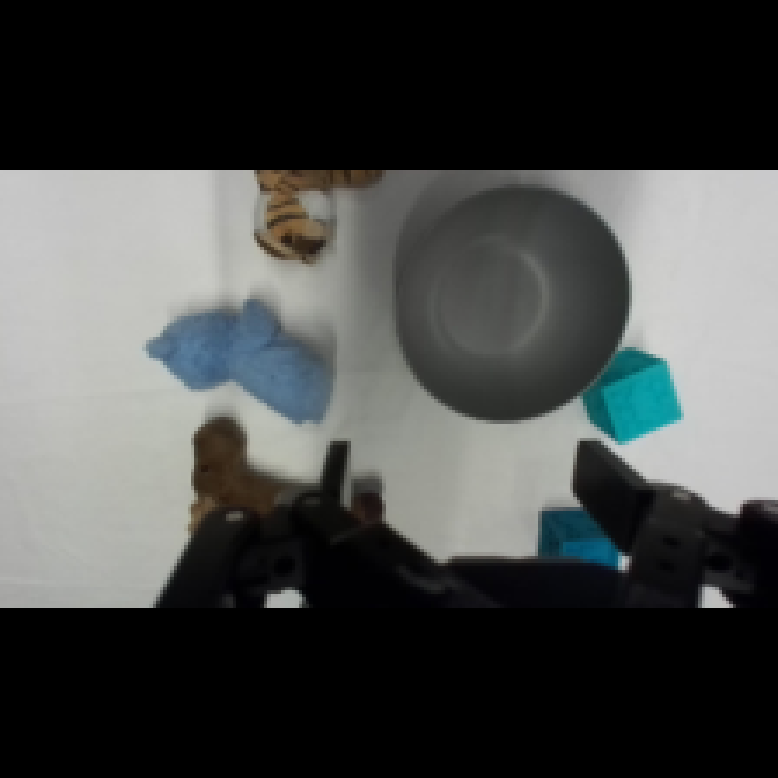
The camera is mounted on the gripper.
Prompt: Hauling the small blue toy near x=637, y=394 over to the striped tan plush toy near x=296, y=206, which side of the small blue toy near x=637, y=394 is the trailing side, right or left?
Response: Right

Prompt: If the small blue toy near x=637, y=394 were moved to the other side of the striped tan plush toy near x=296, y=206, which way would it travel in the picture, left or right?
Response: Left

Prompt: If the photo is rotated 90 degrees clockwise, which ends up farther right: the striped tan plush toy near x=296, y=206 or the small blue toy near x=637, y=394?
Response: The striped tan plush toy

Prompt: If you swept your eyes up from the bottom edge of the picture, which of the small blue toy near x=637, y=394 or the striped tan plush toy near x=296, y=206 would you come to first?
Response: The small blue toy

